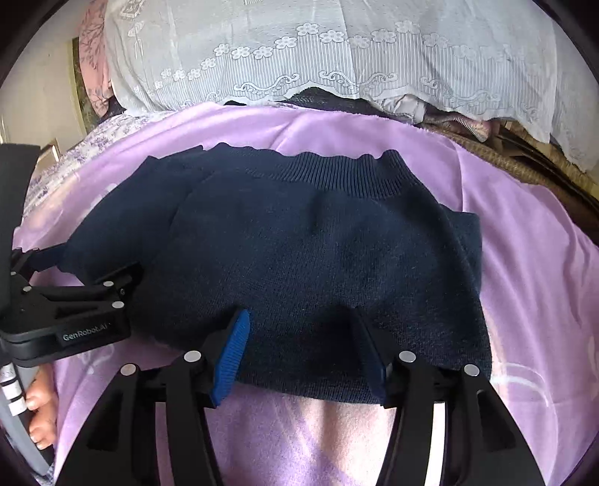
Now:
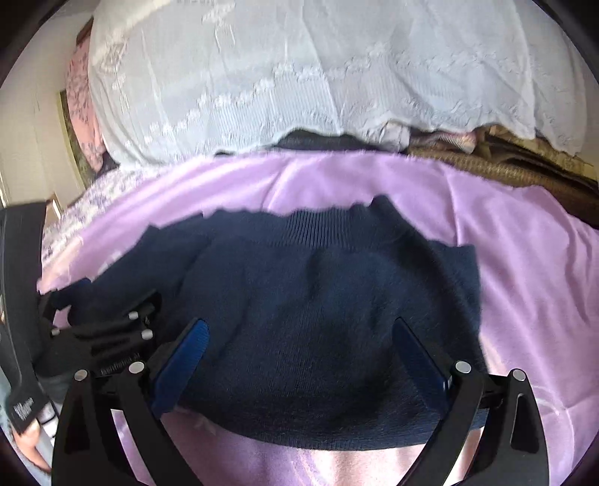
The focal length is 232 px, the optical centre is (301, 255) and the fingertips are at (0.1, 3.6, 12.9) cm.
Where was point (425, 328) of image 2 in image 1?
[428, 280]
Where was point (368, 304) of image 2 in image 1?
[370, 247]
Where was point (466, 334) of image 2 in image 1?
[467, 293]
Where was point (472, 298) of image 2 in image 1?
[474, 261]
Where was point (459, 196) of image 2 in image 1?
[468, 171]
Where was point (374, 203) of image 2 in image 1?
[384, 156]
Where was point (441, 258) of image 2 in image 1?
[446, 218]
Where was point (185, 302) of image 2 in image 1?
[178, 234]
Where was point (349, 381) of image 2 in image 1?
[344, 325]
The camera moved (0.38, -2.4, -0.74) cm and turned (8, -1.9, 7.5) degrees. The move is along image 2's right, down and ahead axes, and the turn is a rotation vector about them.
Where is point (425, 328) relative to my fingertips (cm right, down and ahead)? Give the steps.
In image 1: (428, 280)
Lens distortion: too large to triangulate
Depth by eye ~ 12.9 cm
Right of the camera ~ 8.0 cm
Down from the camera ~ 4.7 cm
From the fingertips = (right, down, depth) - fingertips = (8.0, 4.7, 12.9) - (0.1, 3.6, 12.9) = (7.9, 1.1, 0.0) cm
Would the fingertips close on that exact spot? no
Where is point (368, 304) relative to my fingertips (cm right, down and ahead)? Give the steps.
In image 1: (370, 247)
Lens distortion: too large to triangulate
Depth by eye ~ 14.8 cm
Right of the camera ~ 4.5 cm
Down from the camera ~ 3.3 cm
From the fingertips = (right, down, depth) - fingertips = (4.5, 3.3, 14.8) - (0.1, 3.6, 12.9) = (4.4, -0.3, 1.9) cm
Would the fingertips close on that exact spot? no
